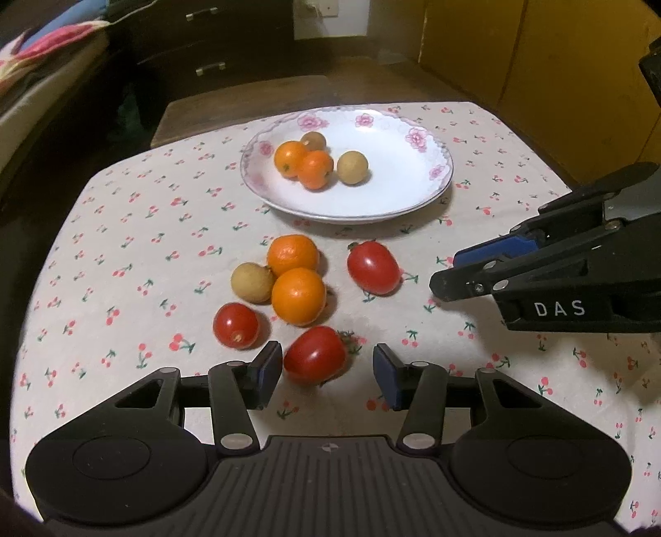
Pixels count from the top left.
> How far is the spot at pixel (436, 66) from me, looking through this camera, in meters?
It's roughly 0.840 meters from the lens.
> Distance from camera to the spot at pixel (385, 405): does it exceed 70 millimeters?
yes
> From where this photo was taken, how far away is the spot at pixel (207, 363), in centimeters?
It's about 17.7 centimeters away.
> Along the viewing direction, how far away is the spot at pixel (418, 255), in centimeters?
Close to 22.6 centimeters.
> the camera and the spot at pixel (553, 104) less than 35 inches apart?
yes
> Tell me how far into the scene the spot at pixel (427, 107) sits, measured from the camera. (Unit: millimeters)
Maybe 366 millimeters.
